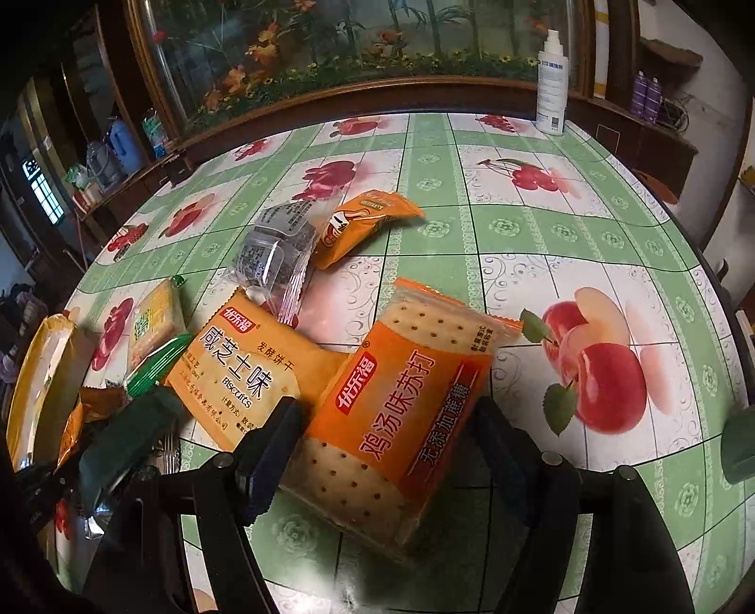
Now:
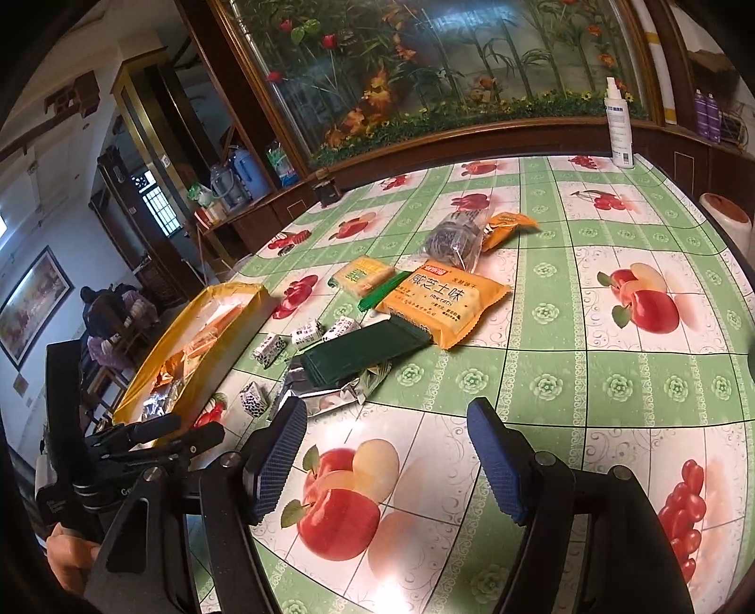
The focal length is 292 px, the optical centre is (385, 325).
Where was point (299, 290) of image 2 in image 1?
[115, 324]
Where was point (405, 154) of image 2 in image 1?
[282, 114]
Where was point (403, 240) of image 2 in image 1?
[228, 240]
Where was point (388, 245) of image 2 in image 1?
[208, 250]
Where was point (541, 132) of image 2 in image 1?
[445, 90]
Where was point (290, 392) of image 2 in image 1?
[96, 523]
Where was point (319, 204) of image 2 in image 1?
[169, 184]
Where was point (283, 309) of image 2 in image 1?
[100, 353]
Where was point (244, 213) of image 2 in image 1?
[117, 192]
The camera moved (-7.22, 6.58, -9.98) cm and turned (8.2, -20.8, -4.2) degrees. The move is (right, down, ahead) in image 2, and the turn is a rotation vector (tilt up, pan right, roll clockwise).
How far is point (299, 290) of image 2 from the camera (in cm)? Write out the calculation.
Match in image 1: (115, 324)
Lens distortion: too large to triangulate
Depth ≈ 39.0 cm
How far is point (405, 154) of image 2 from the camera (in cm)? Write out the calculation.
Match in image 1: (282, 114)
Lens distortion: too large to triangulate
Depth ≈ 115.4 cm
